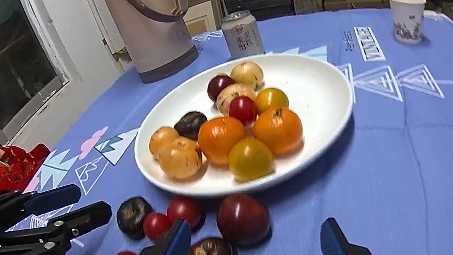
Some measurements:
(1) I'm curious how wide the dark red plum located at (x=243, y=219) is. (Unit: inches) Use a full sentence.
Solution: A gripper closing on the dark red plum located at (x=243, y=219) needs an opening of about 1.7 in.
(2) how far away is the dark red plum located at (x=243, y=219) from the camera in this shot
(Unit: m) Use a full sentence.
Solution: The dark red plum located at (x=243, y=219) has a depth from the camera of 0.177 m.
